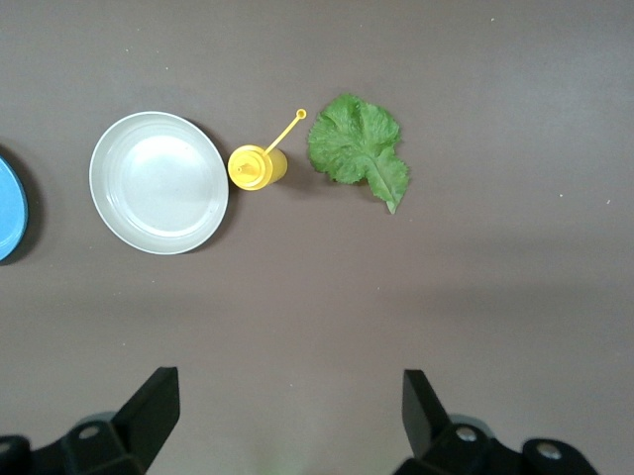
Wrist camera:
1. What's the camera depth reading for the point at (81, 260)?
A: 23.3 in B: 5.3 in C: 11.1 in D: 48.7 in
A: 23.3 in
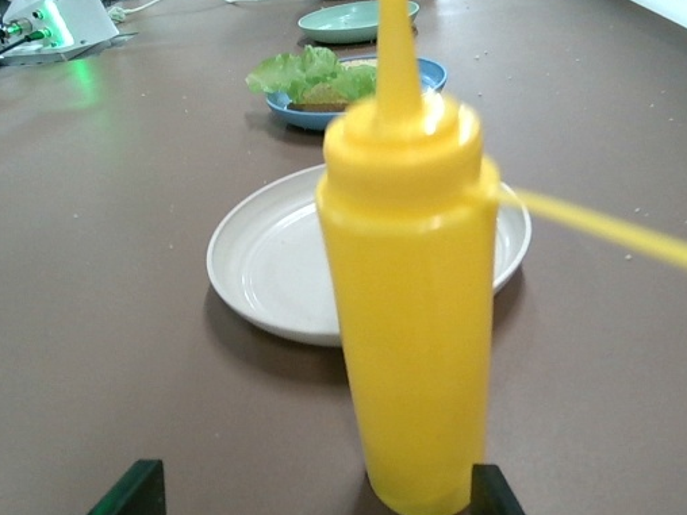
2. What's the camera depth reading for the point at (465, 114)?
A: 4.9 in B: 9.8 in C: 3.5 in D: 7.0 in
A: 4.9 in
